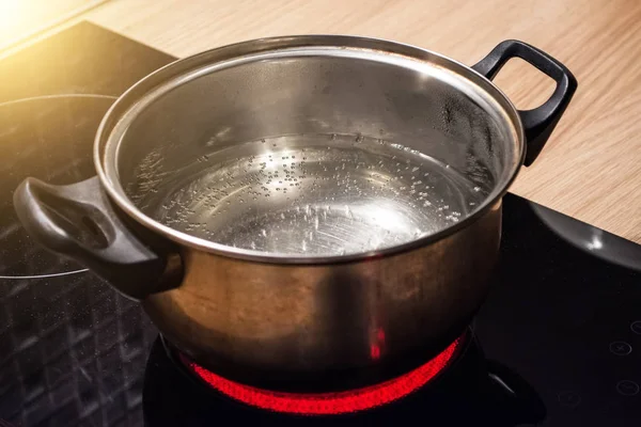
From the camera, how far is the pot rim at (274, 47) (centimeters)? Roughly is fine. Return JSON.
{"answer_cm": 75}
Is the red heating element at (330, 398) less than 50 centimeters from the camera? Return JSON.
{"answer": false}
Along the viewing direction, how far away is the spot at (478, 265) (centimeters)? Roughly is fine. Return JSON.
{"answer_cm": 64}
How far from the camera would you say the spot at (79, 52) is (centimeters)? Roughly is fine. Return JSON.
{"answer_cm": 99}
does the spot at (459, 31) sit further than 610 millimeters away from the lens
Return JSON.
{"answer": true}
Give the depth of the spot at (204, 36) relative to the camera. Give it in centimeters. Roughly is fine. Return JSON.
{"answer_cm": 99}
